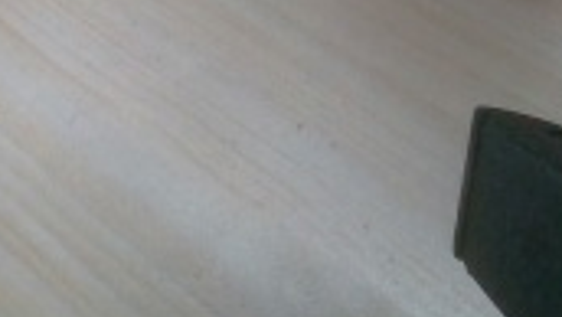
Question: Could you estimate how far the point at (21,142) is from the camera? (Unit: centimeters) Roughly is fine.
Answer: 15 cm

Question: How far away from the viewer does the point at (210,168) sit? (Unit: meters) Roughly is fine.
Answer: 0.15 m

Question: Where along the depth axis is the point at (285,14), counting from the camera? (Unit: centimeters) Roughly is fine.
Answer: 17 cm

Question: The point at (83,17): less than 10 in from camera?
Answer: Yes

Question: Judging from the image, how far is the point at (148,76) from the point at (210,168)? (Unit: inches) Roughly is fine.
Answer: 1 in

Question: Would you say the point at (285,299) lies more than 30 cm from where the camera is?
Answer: No

